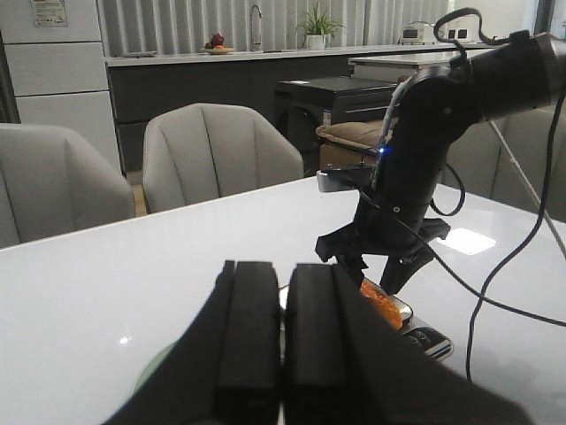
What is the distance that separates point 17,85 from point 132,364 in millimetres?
2845

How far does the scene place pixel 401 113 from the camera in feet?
1.25

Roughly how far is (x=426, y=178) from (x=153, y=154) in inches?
35.50

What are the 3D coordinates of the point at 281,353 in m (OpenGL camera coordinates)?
(0.000, -0.033, -0.090)

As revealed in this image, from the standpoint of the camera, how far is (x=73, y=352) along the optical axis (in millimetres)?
525

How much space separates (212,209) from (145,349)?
436mm

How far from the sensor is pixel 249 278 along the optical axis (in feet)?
0.34

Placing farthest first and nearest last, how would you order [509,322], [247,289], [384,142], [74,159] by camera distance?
[74,159]
[509,322]
[384,142]
[247,289]

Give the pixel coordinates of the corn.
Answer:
(381,303)

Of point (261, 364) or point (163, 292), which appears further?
point (163, 292)

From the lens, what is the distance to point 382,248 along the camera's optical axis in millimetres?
430

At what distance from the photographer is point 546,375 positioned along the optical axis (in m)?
0.47

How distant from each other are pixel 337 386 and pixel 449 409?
2.0 centimetres

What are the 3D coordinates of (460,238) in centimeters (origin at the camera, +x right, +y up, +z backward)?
(31.8, -8.2, -78.6)

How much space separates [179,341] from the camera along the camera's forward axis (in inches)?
3.23

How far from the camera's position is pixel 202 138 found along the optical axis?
127.9 cm

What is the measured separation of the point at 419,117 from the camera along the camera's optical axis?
0.37 meters

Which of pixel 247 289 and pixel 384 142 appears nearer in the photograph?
pixel 247 289
